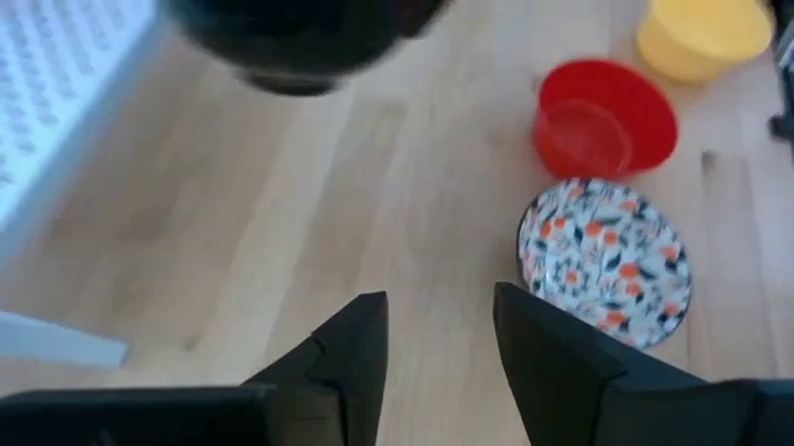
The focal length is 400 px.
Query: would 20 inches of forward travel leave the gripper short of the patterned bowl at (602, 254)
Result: no
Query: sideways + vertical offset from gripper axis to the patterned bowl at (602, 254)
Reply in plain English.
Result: In the gripper frame, pointing the fingers straight at the patterned bowl at (602, 254) calls for a shift of 5.8 inches right and 2.8 inches down.
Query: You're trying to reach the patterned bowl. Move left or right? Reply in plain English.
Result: For alignment with the patterned bowl, the direction of travel is right.
